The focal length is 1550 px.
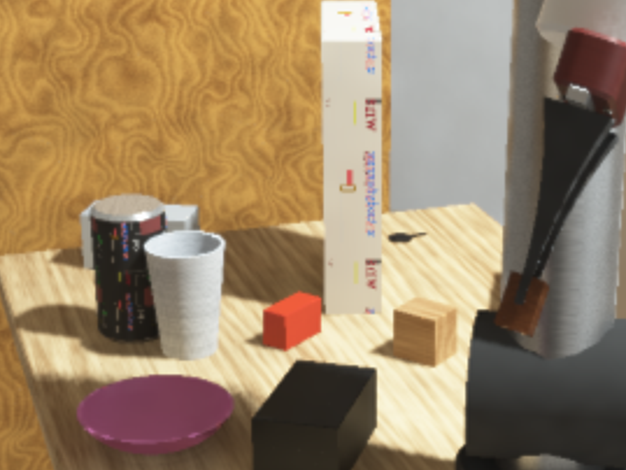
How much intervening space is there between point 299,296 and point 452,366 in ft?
0.528

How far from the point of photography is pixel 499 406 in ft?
3.446

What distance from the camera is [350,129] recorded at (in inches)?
55.25

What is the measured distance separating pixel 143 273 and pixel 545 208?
0.722 metres

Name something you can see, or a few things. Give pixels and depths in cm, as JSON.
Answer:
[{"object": "block", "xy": [424, 331], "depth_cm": 134.3}, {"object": "box", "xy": [315, 424], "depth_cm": 113.3}]

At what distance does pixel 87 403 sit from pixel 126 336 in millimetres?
168

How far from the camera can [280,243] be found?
5.421ft

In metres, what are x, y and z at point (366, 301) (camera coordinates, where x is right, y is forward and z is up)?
(0.050, 1.460, -0.062)

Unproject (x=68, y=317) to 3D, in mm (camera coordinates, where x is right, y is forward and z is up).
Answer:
(-227, 1471, -77)

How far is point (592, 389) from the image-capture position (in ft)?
3.397

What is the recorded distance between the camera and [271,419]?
1141 mm

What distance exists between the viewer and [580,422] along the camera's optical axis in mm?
1039

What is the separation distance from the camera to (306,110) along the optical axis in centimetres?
202.2

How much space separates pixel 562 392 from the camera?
1.040 m
